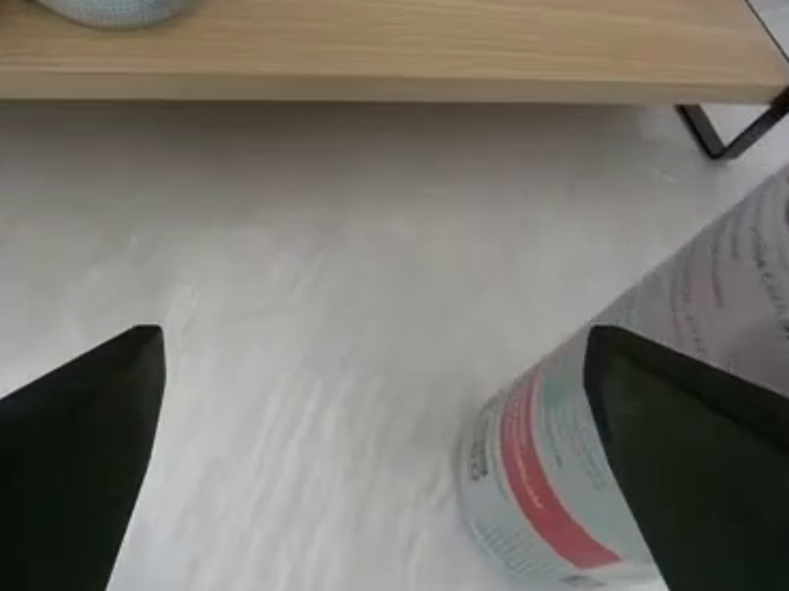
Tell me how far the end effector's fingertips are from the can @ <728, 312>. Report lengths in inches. 2.3 inches.
